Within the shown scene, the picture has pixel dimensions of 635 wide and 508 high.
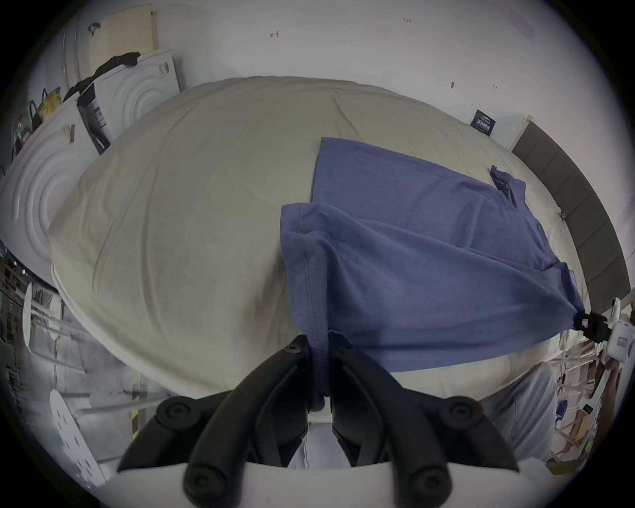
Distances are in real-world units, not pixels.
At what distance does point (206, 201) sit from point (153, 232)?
3.17 inches

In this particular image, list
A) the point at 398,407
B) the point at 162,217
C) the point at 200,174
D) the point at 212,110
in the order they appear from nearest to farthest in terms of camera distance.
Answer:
the point at 398,407
the point at 162,217
the point at 200,174
the point at 212,110

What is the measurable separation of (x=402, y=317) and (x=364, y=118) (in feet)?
1.392

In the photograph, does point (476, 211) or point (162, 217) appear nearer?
point (162, 217)

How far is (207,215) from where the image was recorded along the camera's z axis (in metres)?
0.191

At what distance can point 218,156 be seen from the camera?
9.78 inches

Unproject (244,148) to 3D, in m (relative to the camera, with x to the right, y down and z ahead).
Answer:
(-0.120, -0.174, 0.261)

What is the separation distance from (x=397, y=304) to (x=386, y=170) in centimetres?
19.8

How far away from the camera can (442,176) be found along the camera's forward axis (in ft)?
0.861

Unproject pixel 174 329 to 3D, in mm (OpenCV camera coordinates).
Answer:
(-130, 68, 130)

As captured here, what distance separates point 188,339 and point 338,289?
140mm

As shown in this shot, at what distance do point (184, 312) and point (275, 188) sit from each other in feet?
0.560

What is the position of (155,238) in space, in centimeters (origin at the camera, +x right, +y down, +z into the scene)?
(-19.6, -1.9, 17.1)

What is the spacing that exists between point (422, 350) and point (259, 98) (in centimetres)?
65.6

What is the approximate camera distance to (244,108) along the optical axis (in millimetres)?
357

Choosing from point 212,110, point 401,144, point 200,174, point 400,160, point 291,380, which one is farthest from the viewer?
point 212,110

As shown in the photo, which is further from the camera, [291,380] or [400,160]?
[400,160]

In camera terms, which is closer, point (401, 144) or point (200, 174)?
point (200, 174)

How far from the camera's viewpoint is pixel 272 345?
0.137 metres

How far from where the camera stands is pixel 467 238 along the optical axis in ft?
0.664

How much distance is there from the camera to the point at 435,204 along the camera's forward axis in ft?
0.743

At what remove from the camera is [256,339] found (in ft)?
0.452

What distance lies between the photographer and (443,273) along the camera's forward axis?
0.176m
